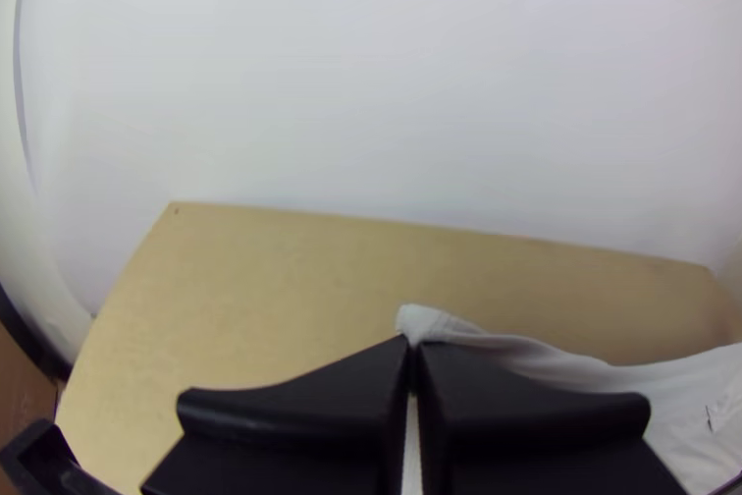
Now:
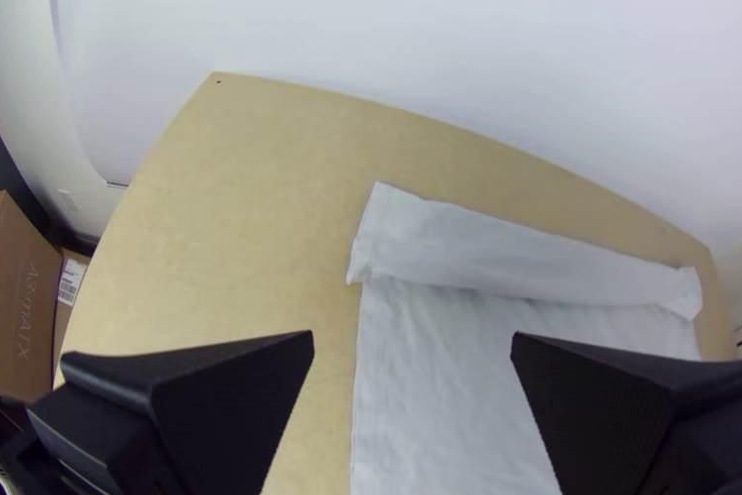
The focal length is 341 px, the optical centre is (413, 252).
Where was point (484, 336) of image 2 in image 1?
hidden
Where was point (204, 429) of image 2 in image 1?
on the gripper
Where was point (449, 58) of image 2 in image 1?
[398, 154]
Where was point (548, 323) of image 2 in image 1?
hidden
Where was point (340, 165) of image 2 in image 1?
[305, 285]
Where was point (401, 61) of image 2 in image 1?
[352, 166]
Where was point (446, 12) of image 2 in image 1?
[384, 105]
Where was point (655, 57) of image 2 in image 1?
[602, 93]
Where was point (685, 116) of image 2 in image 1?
[648, 143]
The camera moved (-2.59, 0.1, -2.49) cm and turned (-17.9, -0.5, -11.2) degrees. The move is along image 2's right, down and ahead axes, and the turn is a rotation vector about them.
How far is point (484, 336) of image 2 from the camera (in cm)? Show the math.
Same point in image 1: hidden, so can't triangulate
Depth by eye ≈ 33.2 cm
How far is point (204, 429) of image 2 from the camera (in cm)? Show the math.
Same point in image 1: it moves with the camera, so can't triangulate
Depth by eye ≈ 4.9 cm
